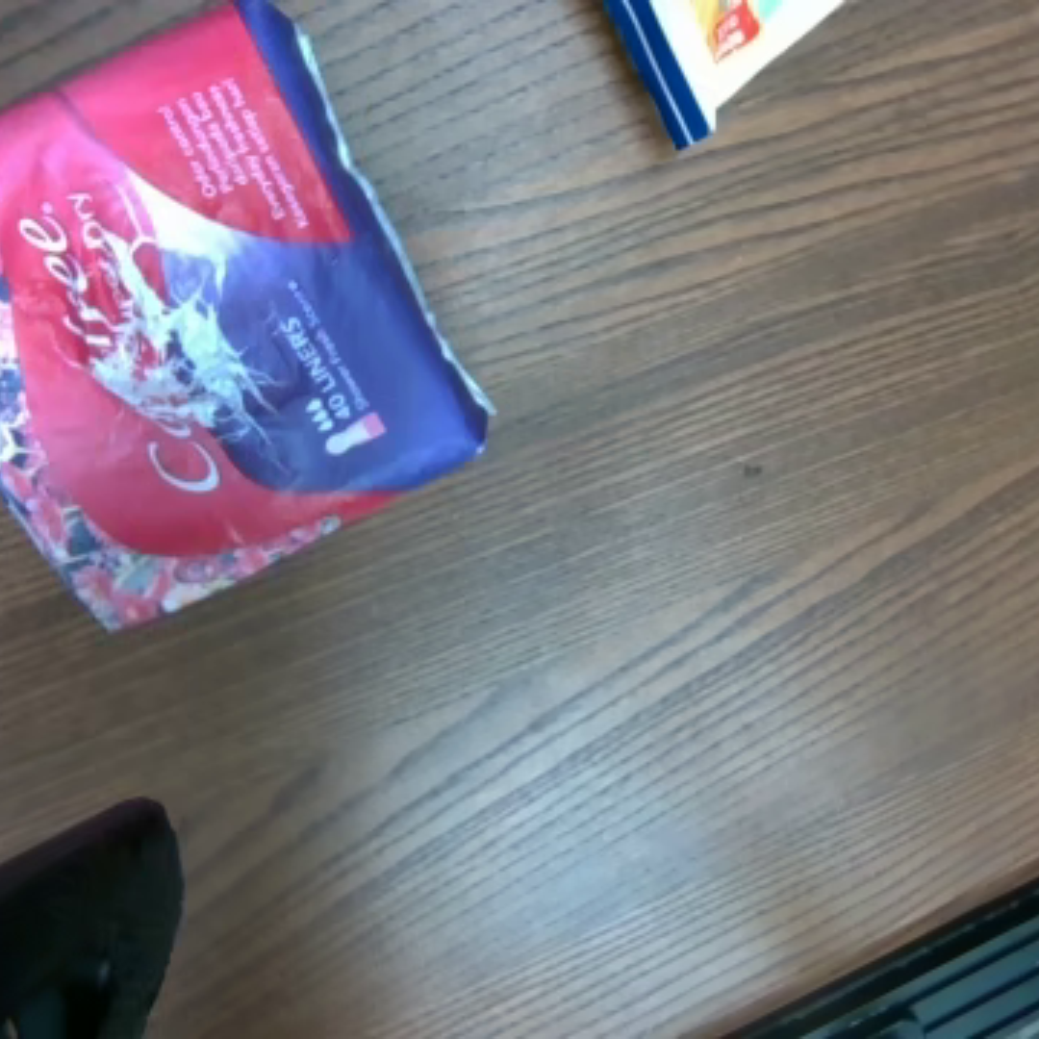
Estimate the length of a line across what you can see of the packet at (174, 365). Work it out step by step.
Actual size ≈ 12.6 cm
Edge pixels: (40, 96), (272, 561)
Apparent size = √((272 - 40)² + (561 - 96)²) = 520 px
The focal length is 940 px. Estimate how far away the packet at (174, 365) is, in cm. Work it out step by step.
Distance from the camera = focal length · actual size / apparent size = 940 · 12.6 / 520 = 22.8 cm
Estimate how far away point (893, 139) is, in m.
0.333
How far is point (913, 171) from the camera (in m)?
0.338
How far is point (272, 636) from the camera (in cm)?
32.2
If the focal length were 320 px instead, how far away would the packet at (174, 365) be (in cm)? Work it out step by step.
Distance from the camera = focal length · actual size / apparent size = 320 · 12.6 / 520 = 7.8 cm
